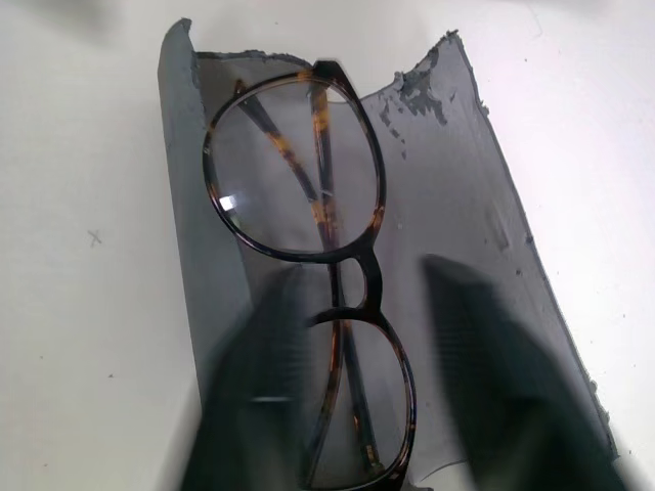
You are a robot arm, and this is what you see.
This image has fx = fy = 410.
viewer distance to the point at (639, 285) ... 20.5 cm
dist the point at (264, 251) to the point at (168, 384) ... 5.1 cm
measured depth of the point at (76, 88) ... 13.5 cm
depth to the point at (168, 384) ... 11.8 cm
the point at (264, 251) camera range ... 10.6 cm
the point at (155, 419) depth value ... 11.4 cm
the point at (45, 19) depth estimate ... 13.9 cm
